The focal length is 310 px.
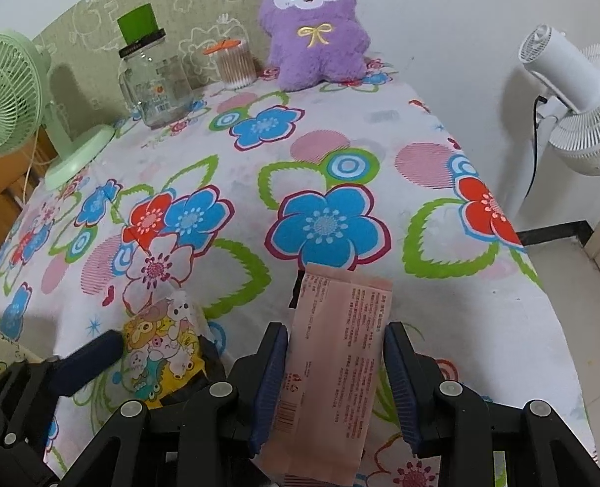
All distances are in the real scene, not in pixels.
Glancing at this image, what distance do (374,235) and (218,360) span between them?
0.394 feet

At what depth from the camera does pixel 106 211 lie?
0.293 meters

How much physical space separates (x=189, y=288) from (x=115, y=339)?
0.063m

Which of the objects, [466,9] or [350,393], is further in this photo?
[466,9]

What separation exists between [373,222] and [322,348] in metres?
0.106

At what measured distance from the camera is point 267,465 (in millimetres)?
97

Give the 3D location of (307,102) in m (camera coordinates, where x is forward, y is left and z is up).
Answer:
(0.339, -0.005, 0.168)

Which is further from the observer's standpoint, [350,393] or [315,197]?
[315,197]

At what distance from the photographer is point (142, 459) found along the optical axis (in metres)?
0.053

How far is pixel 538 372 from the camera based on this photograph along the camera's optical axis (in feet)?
0.361

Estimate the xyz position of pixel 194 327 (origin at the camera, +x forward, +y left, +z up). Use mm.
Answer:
(148, 56, -43)

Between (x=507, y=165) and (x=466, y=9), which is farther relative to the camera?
(x=507, y=165)

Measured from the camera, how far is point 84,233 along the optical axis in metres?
0.279

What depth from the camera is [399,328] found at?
0.355 ft

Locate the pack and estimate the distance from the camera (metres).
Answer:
(159, 346), 0.143 metres

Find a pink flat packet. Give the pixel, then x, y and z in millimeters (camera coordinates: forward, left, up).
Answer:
(337, 351), at (115, -14, -43)

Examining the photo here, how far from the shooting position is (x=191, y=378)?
0.129 m

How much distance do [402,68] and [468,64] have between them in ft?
0.461

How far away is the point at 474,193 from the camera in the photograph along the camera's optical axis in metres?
0.196
